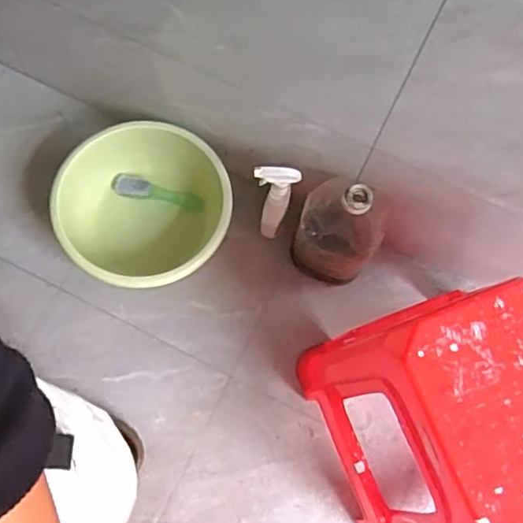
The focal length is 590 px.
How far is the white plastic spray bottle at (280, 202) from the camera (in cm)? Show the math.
Opposite edges: (272, 166), (272, 238)
Real size ≈ 14.1 cm
Size in pixels = 238 − 166 = 72 px
Depth = focal length × real size ÷ size in pixels = 590 × 14.1 ÷ 72 = 115.5 cm
